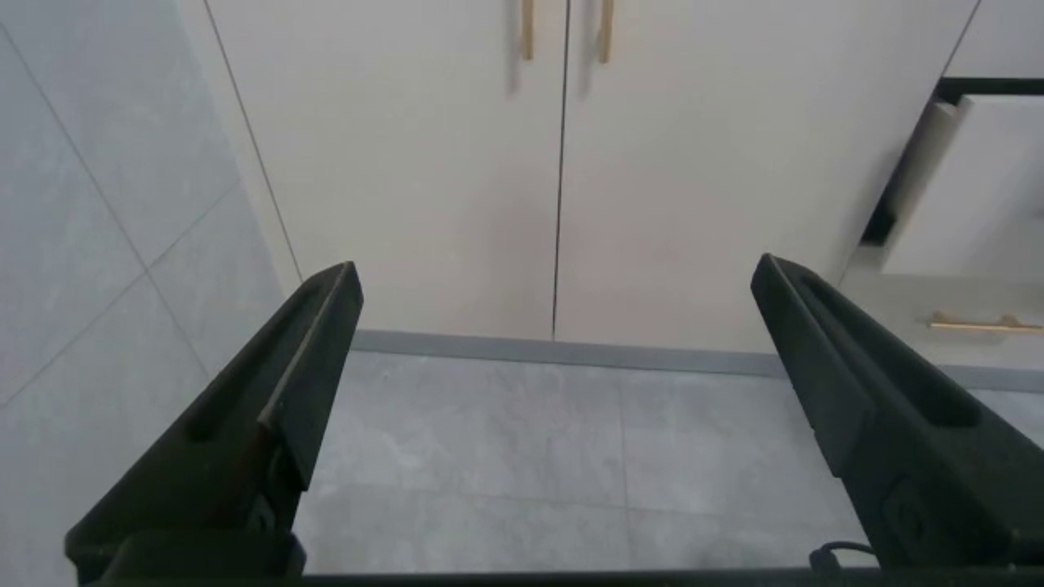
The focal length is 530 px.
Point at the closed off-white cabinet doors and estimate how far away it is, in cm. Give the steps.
Location: (488, 163)
Edges: (266, 169), (558, 169)
Span in the image = 558 - 266 = 292 px
Physical span ≈ 38.0 cm
Depth = focal length * physical span / span in the image = 530 * 38.0 / 292 = 69.0 cm
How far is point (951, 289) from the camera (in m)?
0.737
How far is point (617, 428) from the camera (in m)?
0.862
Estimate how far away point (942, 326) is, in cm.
76.7
